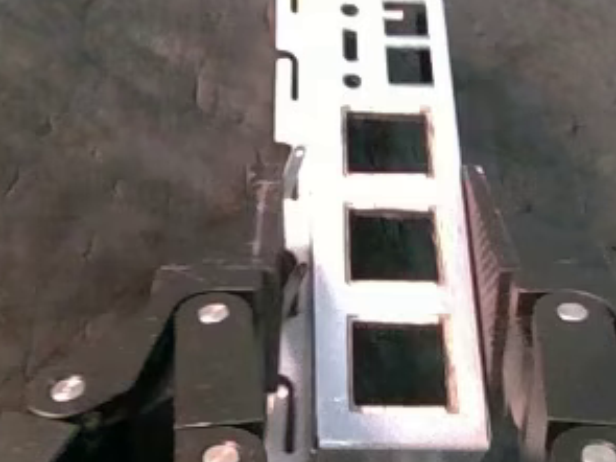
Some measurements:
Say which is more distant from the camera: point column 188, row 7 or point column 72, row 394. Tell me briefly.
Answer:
Point column 188, row 7 is more distant.
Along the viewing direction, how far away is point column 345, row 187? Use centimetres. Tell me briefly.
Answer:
Depth: 15.7 centimeters.
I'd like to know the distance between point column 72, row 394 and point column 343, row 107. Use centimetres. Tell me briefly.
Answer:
Straight line: 8.0 centimeters.
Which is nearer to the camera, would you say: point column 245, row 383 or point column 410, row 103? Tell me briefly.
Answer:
Point column 245, row 383 is closest.
